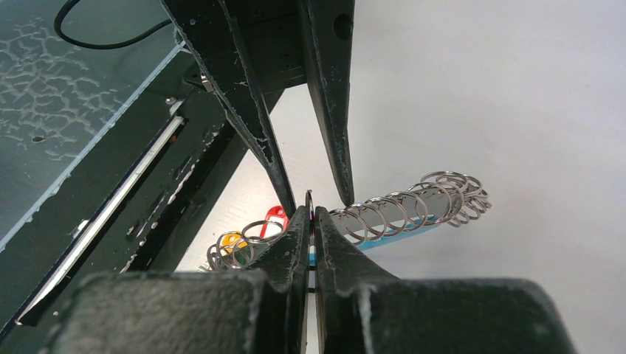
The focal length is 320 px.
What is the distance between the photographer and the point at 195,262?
27.9 centimetres

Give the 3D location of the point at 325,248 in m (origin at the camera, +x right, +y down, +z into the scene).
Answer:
(0.003, 0.021, 0.094)

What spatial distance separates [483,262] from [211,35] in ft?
0.864

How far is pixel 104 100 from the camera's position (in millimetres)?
377

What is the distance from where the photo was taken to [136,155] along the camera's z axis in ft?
1.105

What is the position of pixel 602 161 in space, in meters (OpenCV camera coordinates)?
(0.277, -0.016, 0.304)

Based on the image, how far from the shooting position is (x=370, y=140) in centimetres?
33.1

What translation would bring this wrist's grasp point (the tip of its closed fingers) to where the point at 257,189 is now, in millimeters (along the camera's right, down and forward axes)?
(-55, -5, 161)

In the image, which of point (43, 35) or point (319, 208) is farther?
point (43, 35)

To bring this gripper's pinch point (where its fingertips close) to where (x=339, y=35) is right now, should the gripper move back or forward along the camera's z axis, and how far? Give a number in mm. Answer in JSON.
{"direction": "back", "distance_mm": 24}

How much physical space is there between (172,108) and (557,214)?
1.336ft

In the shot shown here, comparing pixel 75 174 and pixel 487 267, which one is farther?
pixel 75 174

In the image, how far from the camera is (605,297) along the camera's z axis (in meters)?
0.246

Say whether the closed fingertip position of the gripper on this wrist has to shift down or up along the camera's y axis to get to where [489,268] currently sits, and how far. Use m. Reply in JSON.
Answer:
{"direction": "down", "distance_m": 0.059}

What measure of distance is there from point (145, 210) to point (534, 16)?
0.522 meters

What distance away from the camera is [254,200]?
0.305 metres

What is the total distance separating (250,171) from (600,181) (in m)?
0.334

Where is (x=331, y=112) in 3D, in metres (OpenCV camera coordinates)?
(0.007, -0.028, 0.136)

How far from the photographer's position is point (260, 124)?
135mm

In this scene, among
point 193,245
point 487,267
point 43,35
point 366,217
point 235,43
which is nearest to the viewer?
point 235,43

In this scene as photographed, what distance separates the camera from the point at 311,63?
0.137m

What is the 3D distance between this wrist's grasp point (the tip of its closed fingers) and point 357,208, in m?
0.026

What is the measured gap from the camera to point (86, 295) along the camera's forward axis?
0.033 metres

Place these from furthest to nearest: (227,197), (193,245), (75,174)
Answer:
1. (75,174)
2. (227,197)
3. (193,245)

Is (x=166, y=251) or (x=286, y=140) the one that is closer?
(x=166, y=251)

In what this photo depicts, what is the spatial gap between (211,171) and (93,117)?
0.162 m

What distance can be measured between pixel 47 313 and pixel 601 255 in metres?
0.464
